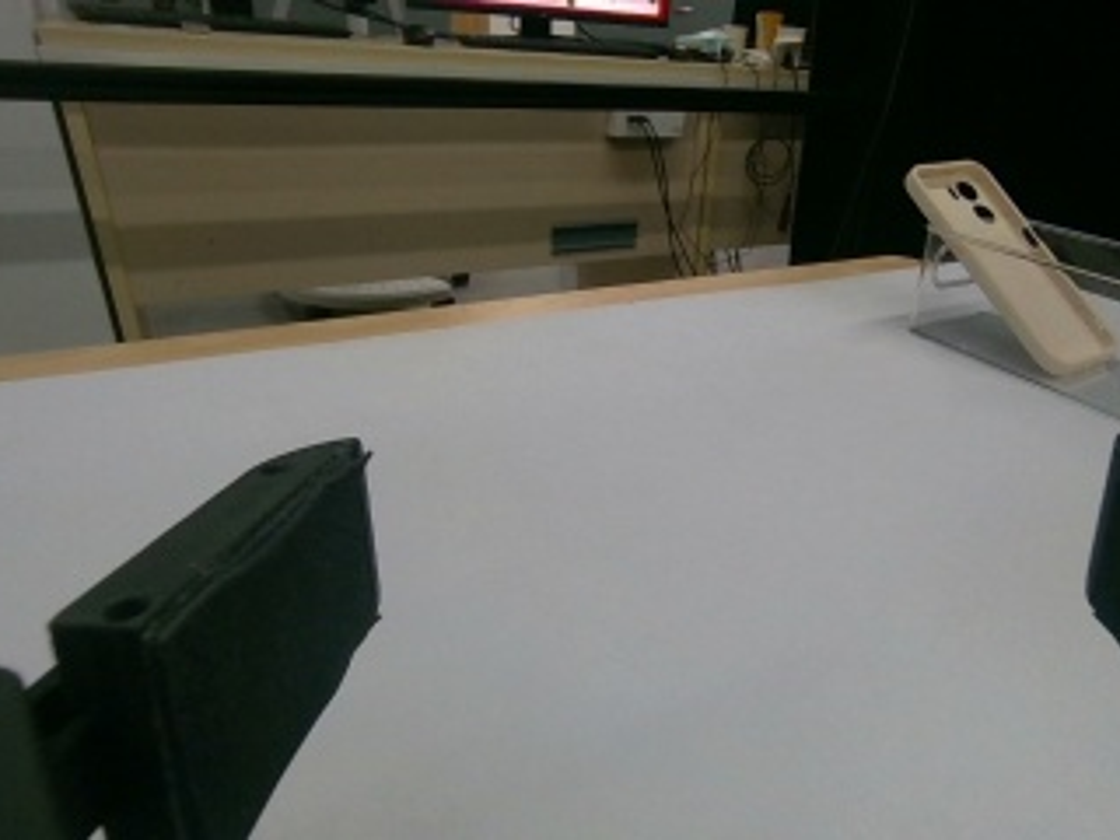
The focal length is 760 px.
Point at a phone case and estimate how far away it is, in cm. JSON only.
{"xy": [1065, 341], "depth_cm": 46.7}
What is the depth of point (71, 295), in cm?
121.2
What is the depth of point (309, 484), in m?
0.080
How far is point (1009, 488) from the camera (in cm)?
34.1
